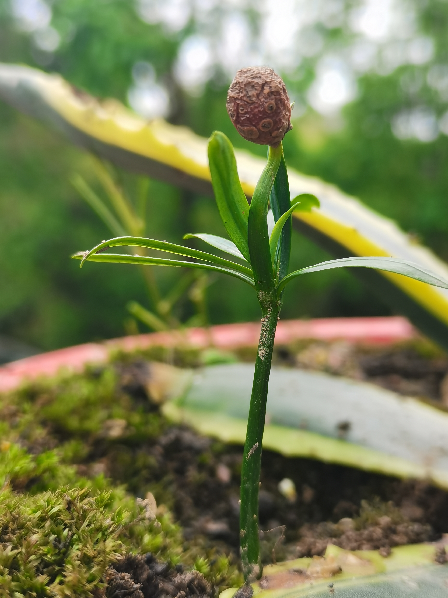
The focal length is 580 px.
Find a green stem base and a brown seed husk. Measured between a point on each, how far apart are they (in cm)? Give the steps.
Green stem base: at (256, 450), depth ≈ 11.5 cm
Brown seed husk: at (259, 106), depth ≈ 9.6 cm
Gap across the image ≈ 6.2 cm
Depth gap = 11.5 − 9.6 = 1.9 cm
Distance = √(gap across the image² + depth gap²) = √(6.2² + 1.9²) = 6.5 cm
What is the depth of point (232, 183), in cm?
10.6
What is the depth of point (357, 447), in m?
0.160
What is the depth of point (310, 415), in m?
0.172
